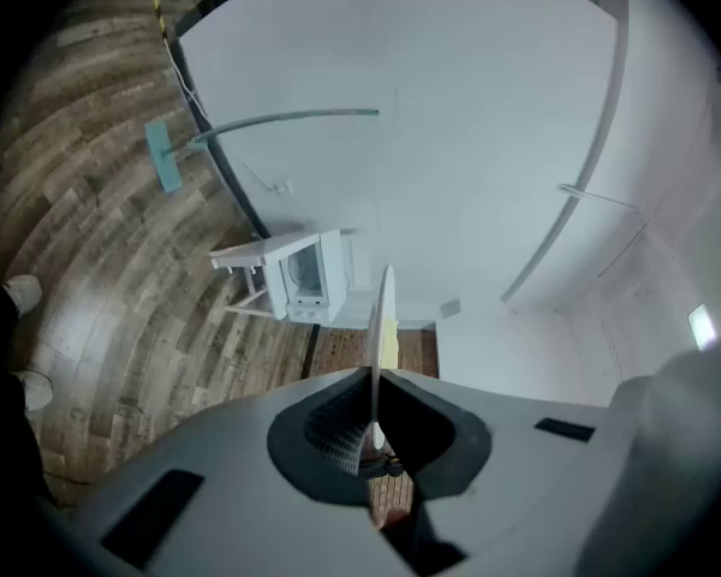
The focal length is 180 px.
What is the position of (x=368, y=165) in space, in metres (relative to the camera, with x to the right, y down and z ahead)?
(0.033, -0.607, 0.784)

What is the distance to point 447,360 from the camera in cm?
155.7

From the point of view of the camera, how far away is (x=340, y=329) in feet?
6.957

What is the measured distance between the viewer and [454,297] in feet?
5.495

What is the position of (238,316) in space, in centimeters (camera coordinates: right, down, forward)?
(-82.1, 19.5, 109.8)

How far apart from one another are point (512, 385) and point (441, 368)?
0.728 metres

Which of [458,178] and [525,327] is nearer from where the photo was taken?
[458,178]

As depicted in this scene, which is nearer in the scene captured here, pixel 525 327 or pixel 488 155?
pixel 488 155

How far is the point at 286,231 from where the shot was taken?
1214mm

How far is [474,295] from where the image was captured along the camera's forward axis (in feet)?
5.258

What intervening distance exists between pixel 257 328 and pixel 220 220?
0.804 meters

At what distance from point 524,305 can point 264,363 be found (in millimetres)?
2588

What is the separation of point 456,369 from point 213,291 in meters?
1.984

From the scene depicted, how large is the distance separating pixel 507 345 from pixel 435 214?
5.073 ft

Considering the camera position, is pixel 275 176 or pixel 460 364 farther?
pixel 460 364

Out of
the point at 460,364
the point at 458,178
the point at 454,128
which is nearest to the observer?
the point at 454,128

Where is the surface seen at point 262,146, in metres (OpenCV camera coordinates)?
(-0.511, -0.722, 0.718)

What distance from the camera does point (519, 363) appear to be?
135.2 centimetres

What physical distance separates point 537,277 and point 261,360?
2.387m

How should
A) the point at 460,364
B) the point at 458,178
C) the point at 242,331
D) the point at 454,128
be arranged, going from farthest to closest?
the point at 460,364
the point at 242,331
the point at 458,178
the point at 454,128

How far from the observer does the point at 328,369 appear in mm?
1872

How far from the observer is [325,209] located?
40.67 inches

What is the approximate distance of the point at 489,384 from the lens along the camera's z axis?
4.408 feet
